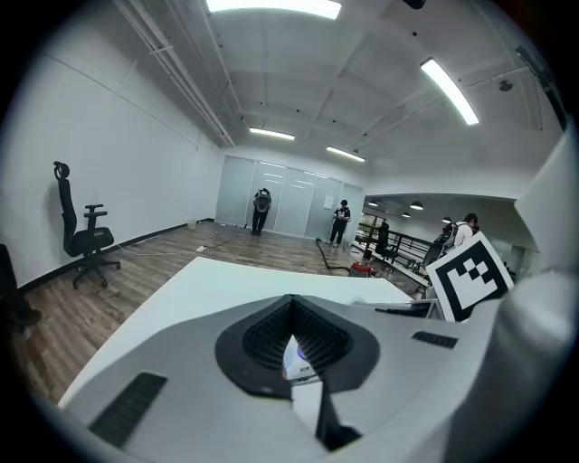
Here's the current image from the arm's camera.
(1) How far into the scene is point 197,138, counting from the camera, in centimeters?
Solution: 269.4
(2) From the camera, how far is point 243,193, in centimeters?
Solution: 441.9
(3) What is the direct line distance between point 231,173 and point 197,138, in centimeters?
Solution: 164.0
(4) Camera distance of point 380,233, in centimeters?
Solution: 319.9
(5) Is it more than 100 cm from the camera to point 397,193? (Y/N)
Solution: Y
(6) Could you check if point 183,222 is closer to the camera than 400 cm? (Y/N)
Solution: Y
